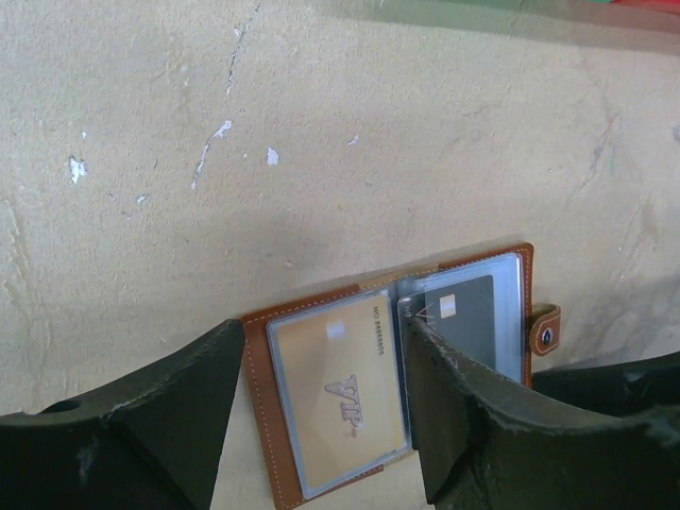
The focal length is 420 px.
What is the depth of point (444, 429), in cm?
9.2
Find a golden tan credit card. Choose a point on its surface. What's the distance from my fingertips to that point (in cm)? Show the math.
Where the fingertips would meet: at (322, 328), depth ≈ 14.8 cm
Golden tan credit card: at (332, 350), depth ≈ 18.9 cm
Ahead = object depth − fingertip depth = 18.9 − 14.8 = 4.1 cm
Right of the fingertips ≈ 0.2 cm
Down from the fingertips ≈ 1.7 cm
Distance = √(ahead² + right² + down²) = √(4.1² + 0.2² + 1.7²) = 4.4 cm
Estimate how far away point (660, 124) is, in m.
0.250
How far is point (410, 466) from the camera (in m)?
0.230
